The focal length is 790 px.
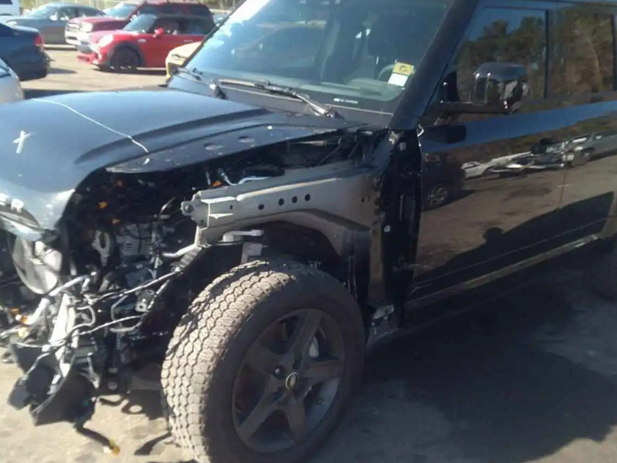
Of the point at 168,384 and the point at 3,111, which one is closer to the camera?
the point at 168,384

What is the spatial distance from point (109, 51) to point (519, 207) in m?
16.6

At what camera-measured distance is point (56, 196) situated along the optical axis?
2.89 m

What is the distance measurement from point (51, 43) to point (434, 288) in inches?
1032

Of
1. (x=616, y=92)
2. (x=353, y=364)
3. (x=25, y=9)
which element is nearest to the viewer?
(x=353, y=364)

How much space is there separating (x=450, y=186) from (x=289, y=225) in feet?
2.89

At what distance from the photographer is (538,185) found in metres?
4.27

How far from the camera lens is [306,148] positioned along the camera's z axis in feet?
11.0

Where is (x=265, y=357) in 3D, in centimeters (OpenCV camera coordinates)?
(-17, 50, 310)

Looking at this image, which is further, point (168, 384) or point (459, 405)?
point (459, 405)

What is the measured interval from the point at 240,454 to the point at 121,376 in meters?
0.55

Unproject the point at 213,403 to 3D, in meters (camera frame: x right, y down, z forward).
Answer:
(-0.35, 0.64, 2.92)

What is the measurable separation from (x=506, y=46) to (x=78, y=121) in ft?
7.09

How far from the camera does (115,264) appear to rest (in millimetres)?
3138

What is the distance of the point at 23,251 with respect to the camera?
133 inches

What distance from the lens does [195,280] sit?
10.8ft

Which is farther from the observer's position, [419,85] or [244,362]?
[419,85]

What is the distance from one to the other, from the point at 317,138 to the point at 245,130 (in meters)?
0.30

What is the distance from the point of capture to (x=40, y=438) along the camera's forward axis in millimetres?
3564

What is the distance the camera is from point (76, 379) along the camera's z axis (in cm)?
290

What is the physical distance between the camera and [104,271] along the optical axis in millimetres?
3100

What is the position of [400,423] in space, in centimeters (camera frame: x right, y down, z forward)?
(45, 93, 378)

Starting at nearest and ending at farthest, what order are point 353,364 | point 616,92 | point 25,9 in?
point 353,364 → point 616,92 → point 25,9
